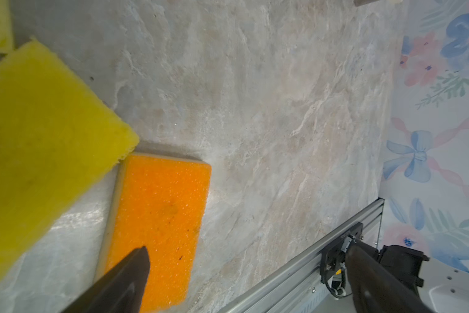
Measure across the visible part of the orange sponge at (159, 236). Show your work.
Real span ≈ 7.1 cm
Opposite edges: (107, 225), (196, 244)
Apparent span = sqrt((196 - 107)^2 + (244 - 225)^2) = 91 px
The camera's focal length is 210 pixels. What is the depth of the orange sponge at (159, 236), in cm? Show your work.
Depth = focal length * real span / apparent span = 210 * 7.1 / 91 = 16.4 cm
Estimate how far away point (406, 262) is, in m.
0.367
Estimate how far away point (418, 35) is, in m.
0.616
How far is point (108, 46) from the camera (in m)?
0.137
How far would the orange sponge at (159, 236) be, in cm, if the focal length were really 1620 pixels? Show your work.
Depth = focal length * real span / apparent span = 1620 * 7.1 / 91 = 126.4 cm
